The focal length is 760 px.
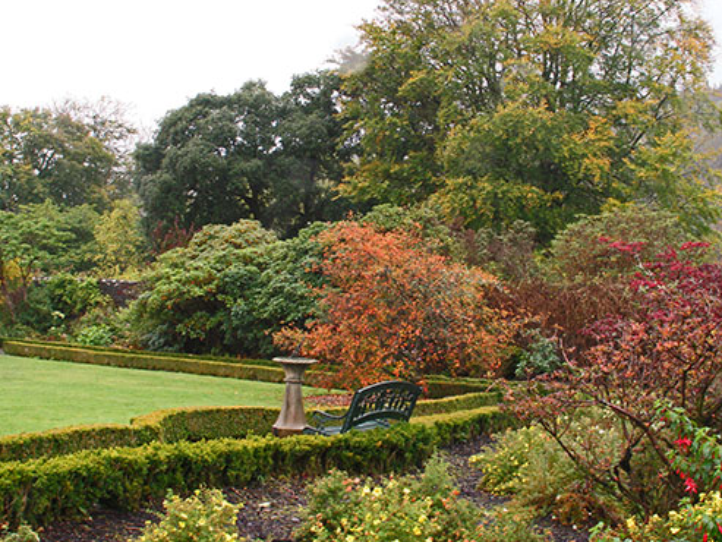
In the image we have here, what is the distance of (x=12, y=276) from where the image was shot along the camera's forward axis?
24801 mm

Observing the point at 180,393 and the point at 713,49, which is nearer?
the point at 180,393

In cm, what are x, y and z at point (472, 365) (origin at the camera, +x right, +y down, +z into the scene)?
(189, 160, 1279)

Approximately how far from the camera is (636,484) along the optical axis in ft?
17.6

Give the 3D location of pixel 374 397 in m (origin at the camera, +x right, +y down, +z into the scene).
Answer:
(0.14, 1.32, 7.93)

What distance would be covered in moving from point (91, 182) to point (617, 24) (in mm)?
29763

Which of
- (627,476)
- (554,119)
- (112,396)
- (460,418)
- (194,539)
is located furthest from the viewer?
(554,119)

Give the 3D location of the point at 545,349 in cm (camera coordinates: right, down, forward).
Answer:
(304, 129, 1241)

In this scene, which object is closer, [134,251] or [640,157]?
[640,157]

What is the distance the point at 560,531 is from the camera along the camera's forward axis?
18.1 ft

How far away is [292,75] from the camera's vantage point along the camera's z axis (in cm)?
2950

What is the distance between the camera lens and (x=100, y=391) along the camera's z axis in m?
11.7

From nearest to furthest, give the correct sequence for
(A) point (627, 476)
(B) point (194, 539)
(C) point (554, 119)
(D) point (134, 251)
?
(B) point (194, 539) < (A) point (627, 476) < (C) point (554, 119) < (D) point (134, 251)

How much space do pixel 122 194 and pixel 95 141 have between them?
3263 mm

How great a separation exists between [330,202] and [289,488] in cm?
2242

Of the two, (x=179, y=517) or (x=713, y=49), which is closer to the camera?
(x=179, y=517)

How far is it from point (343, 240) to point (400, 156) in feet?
33.0

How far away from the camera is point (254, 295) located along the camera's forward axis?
17698 millimetres

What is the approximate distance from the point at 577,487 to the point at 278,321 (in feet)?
38.4

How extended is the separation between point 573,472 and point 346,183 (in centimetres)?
2046

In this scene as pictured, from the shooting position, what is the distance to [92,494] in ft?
18.1

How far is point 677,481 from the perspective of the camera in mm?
4696

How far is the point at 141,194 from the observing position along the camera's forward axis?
2977 centimetres
